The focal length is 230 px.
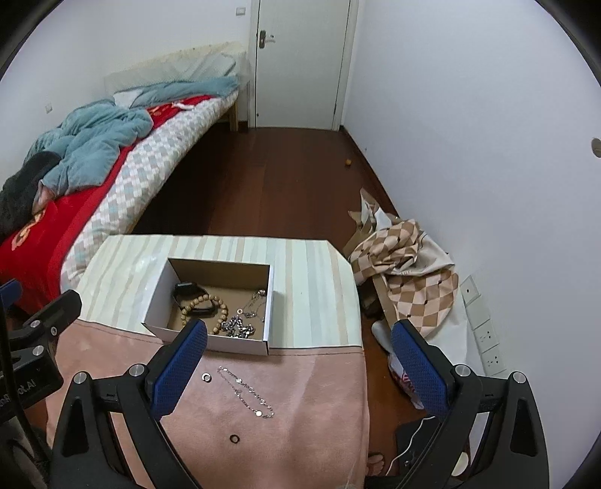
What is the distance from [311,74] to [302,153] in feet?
2.85

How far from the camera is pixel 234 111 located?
70.94 inches

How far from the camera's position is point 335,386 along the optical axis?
29.4 centimetres

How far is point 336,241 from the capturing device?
1112 millimetres

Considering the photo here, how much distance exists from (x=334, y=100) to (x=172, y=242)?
216.1 centimetres

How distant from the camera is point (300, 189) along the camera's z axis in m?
1.37

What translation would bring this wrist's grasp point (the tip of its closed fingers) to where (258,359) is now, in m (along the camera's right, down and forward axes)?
(-0.059, 0.116, 0.184)

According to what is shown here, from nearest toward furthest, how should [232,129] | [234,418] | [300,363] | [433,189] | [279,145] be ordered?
[234,418] → [300,363] → [433,189] → [279,145] → [232,129]

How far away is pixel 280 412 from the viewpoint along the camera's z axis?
264 millimetres

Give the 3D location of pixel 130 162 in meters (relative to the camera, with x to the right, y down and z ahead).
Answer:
(-0.593, -0.328, 0.606)

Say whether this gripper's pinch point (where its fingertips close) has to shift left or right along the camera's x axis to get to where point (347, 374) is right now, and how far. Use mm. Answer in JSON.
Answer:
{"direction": "right", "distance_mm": 72}

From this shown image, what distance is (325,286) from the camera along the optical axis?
1.317 ft

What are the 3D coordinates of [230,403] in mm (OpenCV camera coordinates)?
(-95, 205, 265)

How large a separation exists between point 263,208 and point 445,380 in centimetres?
122.2

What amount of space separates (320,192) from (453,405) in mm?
1393

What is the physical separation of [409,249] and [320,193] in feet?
2.55

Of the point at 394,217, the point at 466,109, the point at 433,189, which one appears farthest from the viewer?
the point at 394,217

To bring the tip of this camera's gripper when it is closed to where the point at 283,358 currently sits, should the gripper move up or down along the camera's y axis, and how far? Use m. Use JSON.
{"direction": "down", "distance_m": 0.115}

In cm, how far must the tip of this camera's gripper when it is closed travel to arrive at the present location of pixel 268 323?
16.2

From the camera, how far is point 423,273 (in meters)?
0.67

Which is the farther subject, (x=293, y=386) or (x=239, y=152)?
(x=239, y=152)

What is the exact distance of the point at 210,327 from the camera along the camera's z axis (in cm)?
33.5

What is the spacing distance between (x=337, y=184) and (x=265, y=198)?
1.622 ft

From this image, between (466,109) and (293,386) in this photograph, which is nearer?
(293,386)

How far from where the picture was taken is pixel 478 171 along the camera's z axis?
554 millimetres

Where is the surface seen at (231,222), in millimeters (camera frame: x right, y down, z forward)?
(-341, -165, 1131)
